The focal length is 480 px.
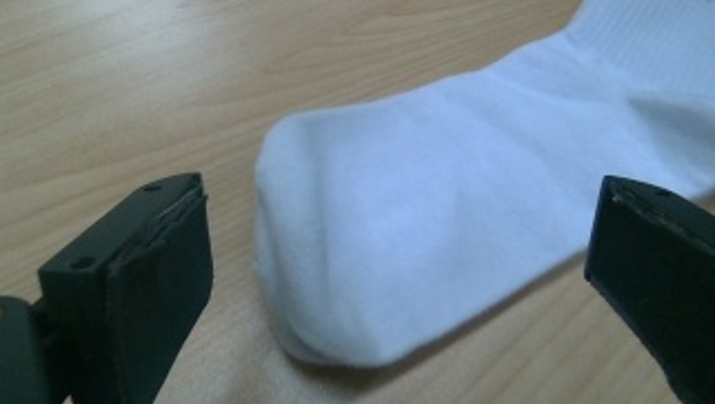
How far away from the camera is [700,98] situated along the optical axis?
0.550 ft

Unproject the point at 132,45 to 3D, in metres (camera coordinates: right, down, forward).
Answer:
(-0.091, -0.063, 0.197)

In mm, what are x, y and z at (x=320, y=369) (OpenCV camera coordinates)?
(-10, 46, 132)

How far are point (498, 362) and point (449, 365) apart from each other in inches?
0.56

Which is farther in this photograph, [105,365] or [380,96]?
[380,96]

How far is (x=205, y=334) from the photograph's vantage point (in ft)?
0.446

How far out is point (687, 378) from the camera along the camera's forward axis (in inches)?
2.95

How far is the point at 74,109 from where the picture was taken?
0.177 m

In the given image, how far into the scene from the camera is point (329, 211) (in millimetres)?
149

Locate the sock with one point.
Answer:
(420,203)

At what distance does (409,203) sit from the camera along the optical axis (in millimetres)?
153

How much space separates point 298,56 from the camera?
0.652ft

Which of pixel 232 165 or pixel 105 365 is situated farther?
pixel 232 165

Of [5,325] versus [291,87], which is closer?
[5,325]

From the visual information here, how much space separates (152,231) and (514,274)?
0.102m

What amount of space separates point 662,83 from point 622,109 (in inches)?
1.00

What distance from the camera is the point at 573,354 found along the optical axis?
13.7 centimetres

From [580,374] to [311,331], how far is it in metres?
0.079
